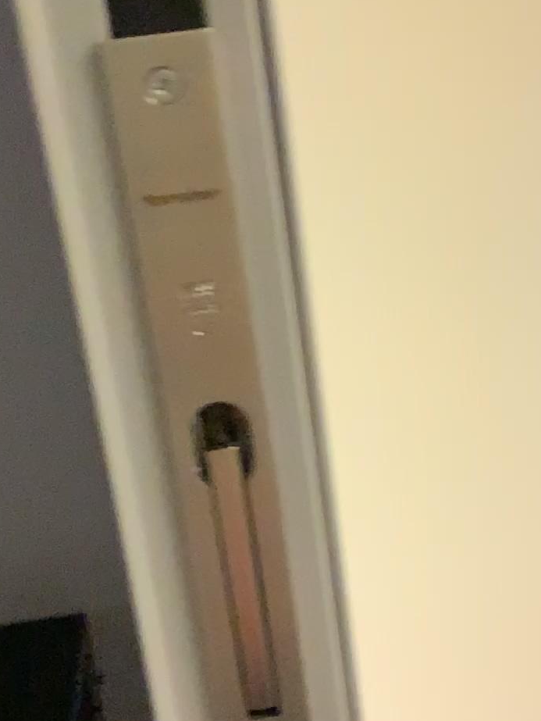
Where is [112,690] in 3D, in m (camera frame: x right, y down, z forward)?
(-0.16, 0.34, 1.31)

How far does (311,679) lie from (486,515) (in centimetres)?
94

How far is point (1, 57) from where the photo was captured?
1123mm

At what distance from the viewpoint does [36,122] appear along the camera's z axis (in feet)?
2.50

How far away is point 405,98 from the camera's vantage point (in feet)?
3.80

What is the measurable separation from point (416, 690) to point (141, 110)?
3.83 ft

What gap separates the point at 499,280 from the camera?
1231 mm

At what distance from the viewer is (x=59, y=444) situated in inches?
49.2

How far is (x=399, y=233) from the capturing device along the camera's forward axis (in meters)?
1.21

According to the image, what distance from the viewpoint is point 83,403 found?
4.03 ft

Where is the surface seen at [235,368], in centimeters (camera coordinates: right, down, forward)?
(-1, 0, 37)

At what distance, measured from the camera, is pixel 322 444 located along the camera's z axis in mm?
450

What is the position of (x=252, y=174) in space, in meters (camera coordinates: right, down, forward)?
(0.00, -0.05, 0.36)

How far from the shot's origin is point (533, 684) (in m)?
1.41
